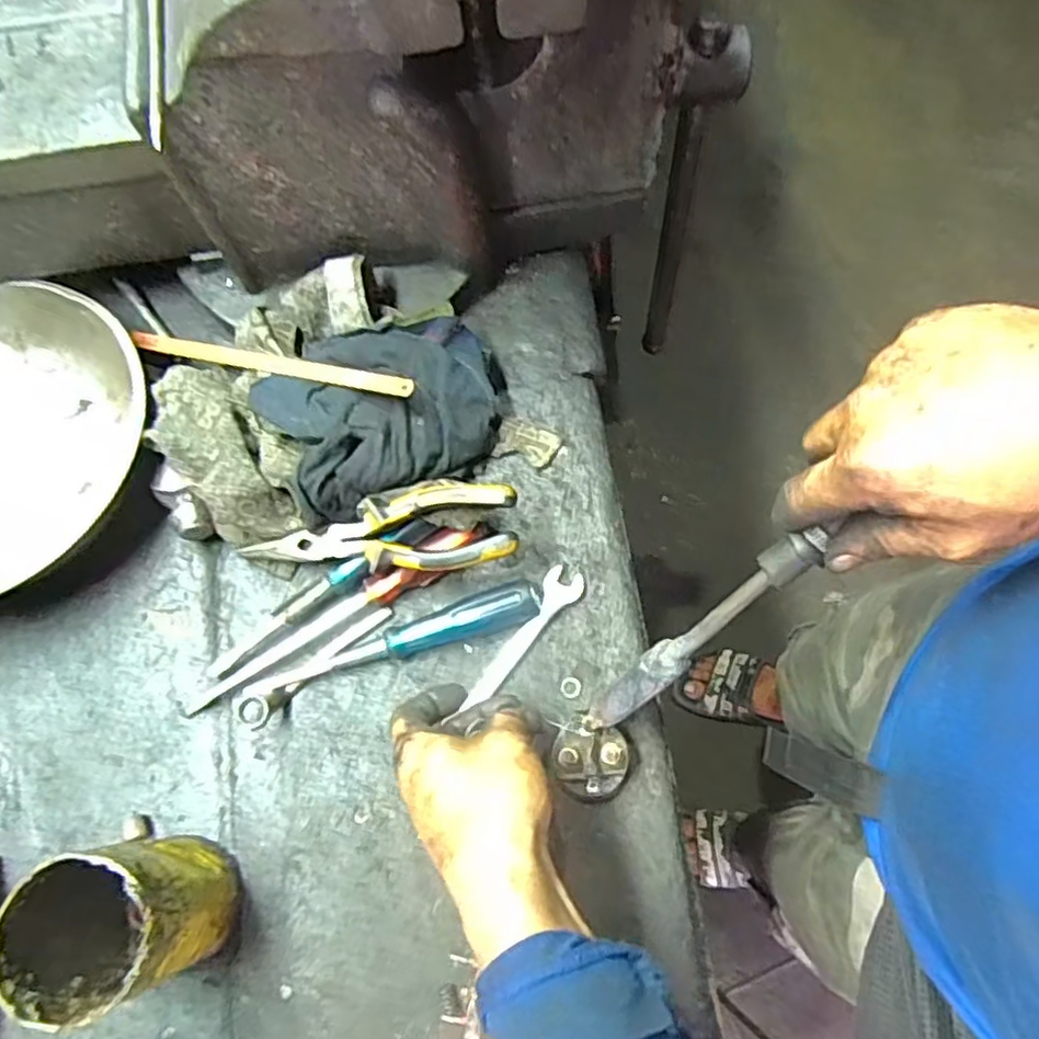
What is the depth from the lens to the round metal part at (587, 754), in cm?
46.0
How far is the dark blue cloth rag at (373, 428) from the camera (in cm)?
50.1
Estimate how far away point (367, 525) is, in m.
0.47
